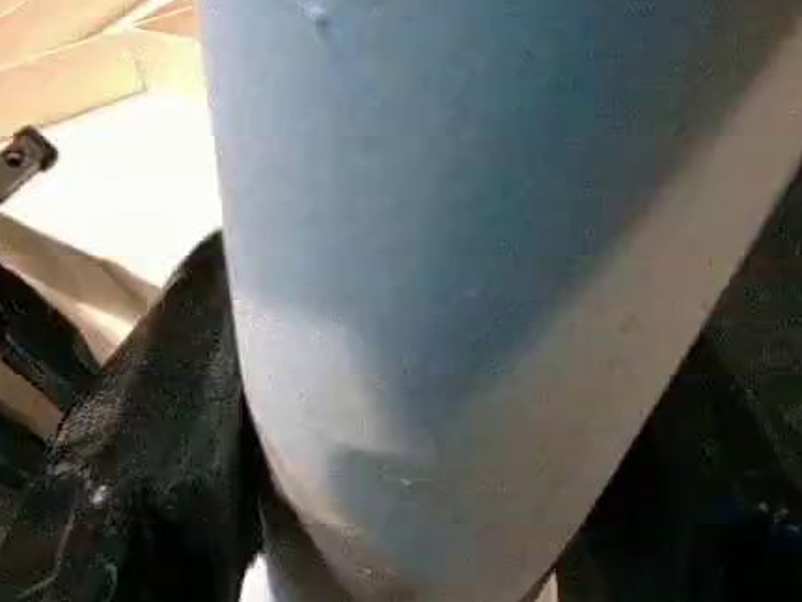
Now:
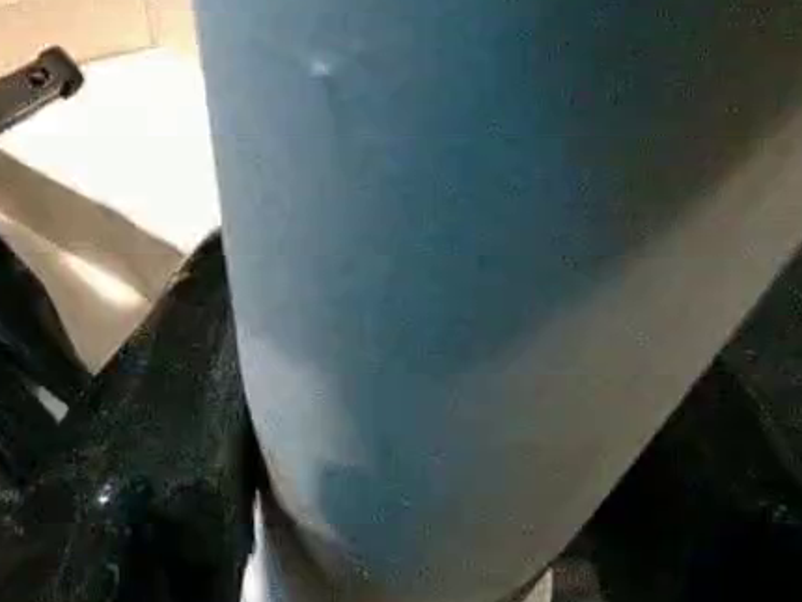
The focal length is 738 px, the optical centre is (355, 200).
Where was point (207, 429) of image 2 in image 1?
on the gripper
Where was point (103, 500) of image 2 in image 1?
on the gripper
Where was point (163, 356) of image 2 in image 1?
on the gripper
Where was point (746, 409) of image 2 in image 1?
on the gripper
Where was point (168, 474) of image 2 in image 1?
on the gripper
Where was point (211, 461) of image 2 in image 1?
on the gripper
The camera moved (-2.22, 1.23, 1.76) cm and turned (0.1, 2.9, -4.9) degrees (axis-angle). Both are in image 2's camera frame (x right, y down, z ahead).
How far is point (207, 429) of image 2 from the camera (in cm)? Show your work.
Match in image 1: it moves with the camera, so can't triangulate
Depth ≈ 6.6 cm
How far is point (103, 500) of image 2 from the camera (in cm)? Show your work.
Match in image 1: it moves with the camera, so can't triangulate
Depth ≈ 6.0 cm
